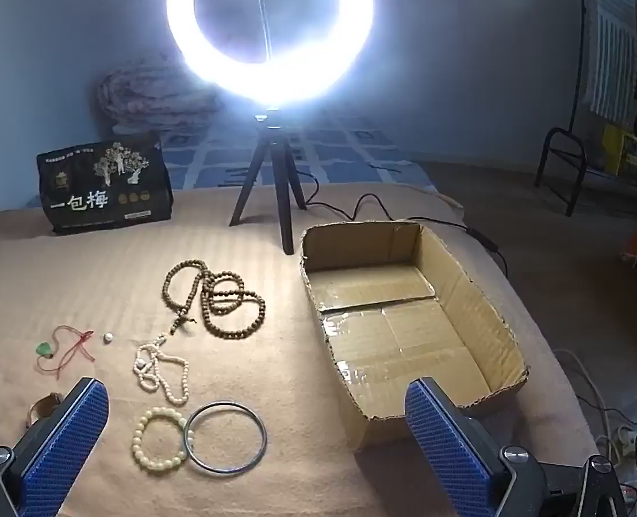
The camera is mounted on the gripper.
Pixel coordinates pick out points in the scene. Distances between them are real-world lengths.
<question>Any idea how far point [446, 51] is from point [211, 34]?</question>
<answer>1575 mm</answer>
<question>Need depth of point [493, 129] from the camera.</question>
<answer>Its depth is about 1743 mm.</answer>
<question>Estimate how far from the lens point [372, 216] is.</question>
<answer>Roughly 597 mm from the viewpoint.</answer>
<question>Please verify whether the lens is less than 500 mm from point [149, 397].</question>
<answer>Yes.</answer>
